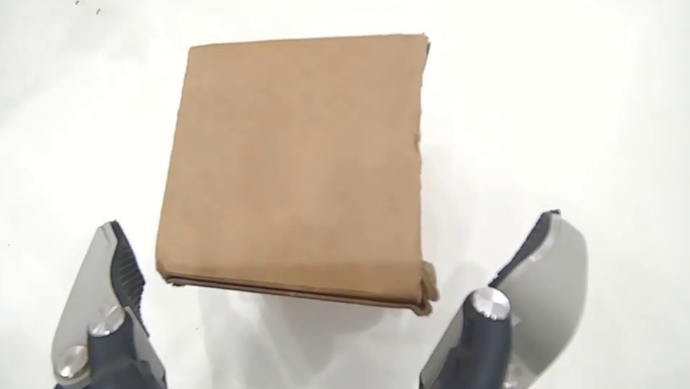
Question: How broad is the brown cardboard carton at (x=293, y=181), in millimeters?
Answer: 77

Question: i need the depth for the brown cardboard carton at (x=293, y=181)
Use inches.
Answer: 4.0

